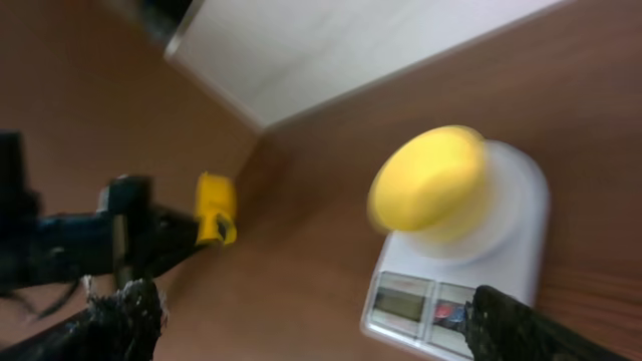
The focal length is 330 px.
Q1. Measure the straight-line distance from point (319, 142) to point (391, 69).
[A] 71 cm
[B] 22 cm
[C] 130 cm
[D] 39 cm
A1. [B] 22 cm

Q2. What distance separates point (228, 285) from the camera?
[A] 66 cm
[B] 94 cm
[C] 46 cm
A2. [A] 66 cm

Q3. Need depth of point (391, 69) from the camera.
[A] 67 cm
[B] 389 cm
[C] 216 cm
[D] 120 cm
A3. [A] 67 cm

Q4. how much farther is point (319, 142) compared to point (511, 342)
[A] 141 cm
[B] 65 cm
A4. [B] 65 cm

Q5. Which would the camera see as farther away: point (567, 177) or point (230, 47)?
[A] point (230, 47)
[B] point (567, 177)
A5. [A] point (230, 47)

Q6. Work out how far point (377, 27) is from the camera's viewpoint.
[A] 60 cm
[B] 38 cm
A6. [A] 60 cm

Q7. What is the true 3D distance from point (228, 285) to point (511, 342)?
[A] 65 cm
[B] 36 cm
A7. [A] 65 cm

